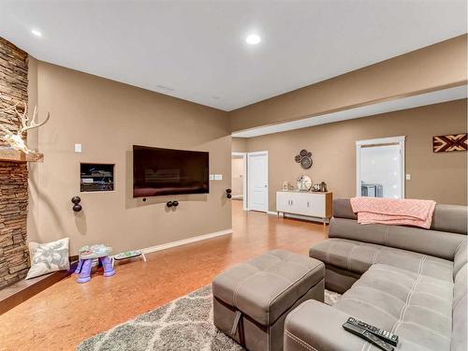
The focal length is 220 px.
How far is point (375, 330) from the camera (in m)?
1.01
